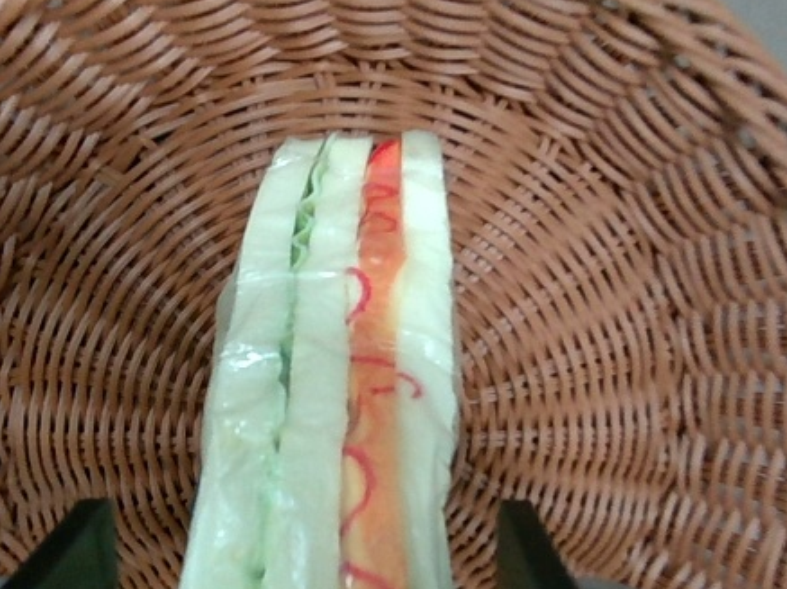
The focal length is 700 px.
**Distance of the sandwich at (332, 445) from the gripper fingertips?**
Something like 0.040m.

